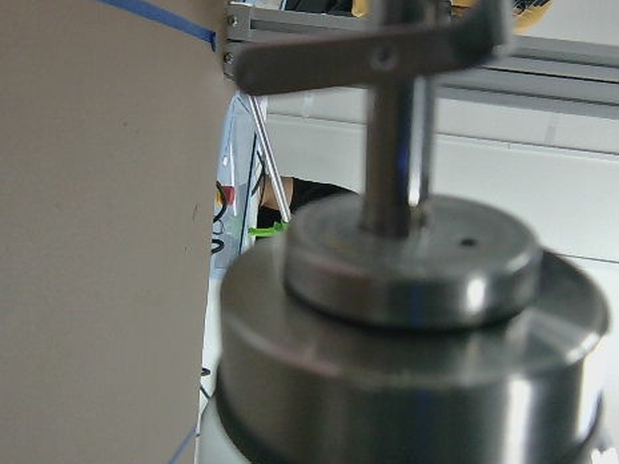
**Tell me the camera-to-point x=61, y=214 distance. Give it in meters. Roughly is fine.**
Looking through the camera, point x=61, y=214 is about 0.33 metres away.

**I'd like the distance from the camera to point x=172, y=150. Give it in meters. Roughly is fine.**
Seen from the camera, point x=172, y=150 lies at a depth of 0.49 metres.

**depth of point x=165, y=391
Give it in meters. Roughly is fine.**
Looking through the camera, point x=165, y=391 is about 0.56 metres away.

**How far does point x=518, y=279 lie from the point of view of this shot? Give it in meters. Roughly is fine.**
The distance between the lens and point x=518, y=279 is 0.17 metres.

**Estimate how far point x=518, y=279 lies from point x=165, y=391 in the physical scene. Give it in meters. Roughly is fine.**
Measured in 3D, the distance from point x=165, y=391 to point x=518, y=279 is 0.45 metres.

